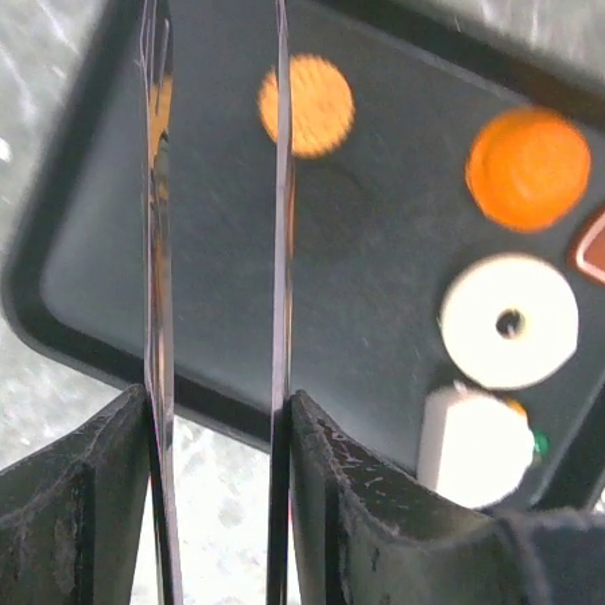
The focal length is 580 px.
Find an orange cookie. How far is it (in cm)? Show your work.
Location: (528, 162)
Edges: (475, 143), (581, 196)
Apparent size = √((581 - 475)² + (196 - 143)²) = 119 px
Actual size ≈ 5.9 cm
Distance = focal length · actual size / apparent size = 580 · 5.9 / 119 = 28.8 cm
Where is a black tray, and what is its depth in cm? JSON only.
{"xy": [394, 229], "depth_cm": 31.8}
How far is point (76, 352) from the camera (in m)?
0.314
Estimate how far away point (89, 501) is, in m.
0.083
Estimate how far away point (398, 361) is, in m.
0.328
